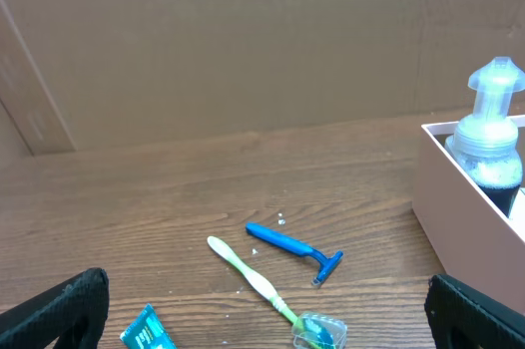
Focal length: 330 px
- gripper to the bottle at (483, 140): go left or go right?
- Right.
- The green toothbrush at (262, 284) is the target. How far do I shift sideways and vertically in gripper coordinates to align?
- Left 0.3 inches; down 5.9 inches.
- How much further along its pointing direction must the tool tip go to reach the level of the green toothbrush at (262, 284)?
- 5.8 inches.
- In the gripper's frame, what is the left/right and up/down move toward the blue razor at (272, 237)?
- Right 0.1 inches; down 5.5 inches.
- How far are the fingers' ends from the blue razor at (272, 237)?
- 9.7 inches.
